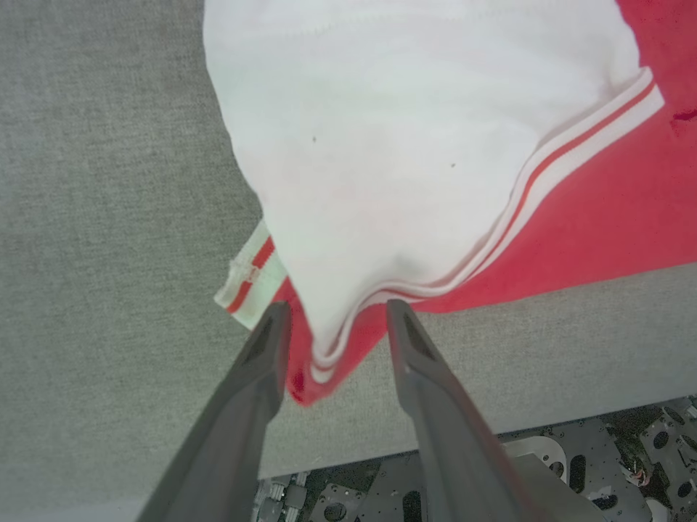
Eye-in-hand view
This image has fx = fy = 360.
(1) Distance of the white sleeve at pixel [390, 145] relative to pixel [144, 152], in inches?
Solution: About 3.6 in.
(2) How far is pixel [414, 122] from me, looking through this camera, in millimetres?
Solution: That's 134 mm.
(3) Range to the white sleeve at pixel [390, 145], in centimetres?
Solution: It's about 13.5 cm away.
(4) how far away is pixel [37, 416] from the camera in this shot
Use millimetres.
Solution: Approximately 149 mm.
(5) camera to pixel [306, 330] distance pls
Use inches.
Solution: Close to 5.5 in.
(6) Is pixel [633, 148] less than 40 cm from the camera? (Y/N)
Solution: Y
